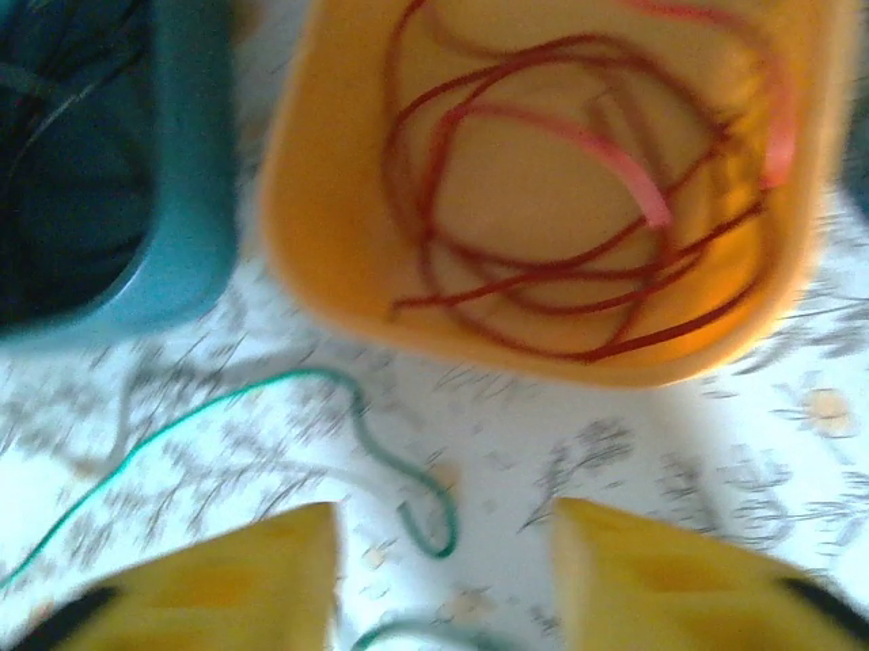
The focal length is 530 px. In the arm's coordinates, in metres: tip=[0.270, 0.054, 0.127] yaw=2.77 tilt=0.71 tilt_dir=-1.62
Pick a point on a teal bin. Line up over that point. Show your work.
Teal bin: at (118, 238)
Spot straight below the gripper: (520, 484)
Offset right in the picture: about -0.196 m
Offset up in the picture: about 0.119 m
Picture right, in the arm's axes = (cos(yaw), sin(yaw)) = (cos(2.77), sin(2.77)) = (-0.932, 0.363)
Picture up, in the arm's axes = (-sin(yaw), cos(yaw)) = (-0.363, -0.932)
Move = offset right * picture right + offset up * picture up = -0.196 * (-0.932, 0.363) + 0.119 * (-0.363, -0.932) = (0.139, -0.182) m
New position = tip + move = (0.270, 0.054) + (0.139, -0.182) = (0.409, -0.128) m
Length of the move = sqrt(0.139^2 + (-0.182)^2) = 0.229 m
Lined up to begin with (within 0.02 m)? 0.229 >= 0.02, so no
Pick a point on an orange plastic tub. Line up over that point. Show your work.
Orange plastic tub: at (523, 195)
Spot straight below the gripper: (520, 484)
Offset right in the picture: about 0.007 m
Offset up in the picture: about 0.113 m
Picture right, in the arm's axes = (cos(yaw), sin(yaw)) = (cos(2.77), sin(2.77)) = (-0.932, 0.363)
Picture up, in the arm's axes = (-sin(yaw), cos(yaw)) = (-0.363, -0.932)
Move = offset right * picture right + offset up * picture up = 0.007 * (-0.932, 0.363) + 0.113 * (-0.363, -0.932) = (-0.048, -0.103) m
New position = tip + move = (0.270, 0.054) + (-0.048, -0.103) = (0.222, -0.049) m
Length of the move = sqrt((-0.048)^2 + (-0.103)^2) = 0.114 m
Lined up to begin with (within 0.02 m)? 0.114 >= 0.02, so no
